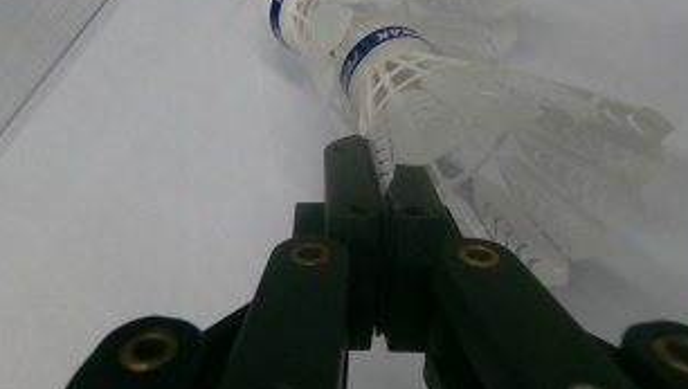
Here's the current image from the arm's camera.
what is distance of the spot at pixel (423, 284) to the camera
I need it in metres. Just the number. 0.079
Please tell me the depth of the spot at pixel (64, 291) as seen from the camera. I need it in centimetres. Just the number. 17.6
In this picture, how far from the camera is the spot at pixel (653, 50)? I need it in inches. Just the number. 5.4
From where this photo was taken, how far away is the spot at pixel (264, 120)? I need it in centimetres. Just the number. 17.1
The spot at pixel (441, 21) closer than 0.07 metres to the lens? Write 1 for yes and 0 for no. 0
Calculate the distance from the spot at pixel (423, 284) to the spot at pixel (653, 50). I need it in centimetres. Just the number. 11.0
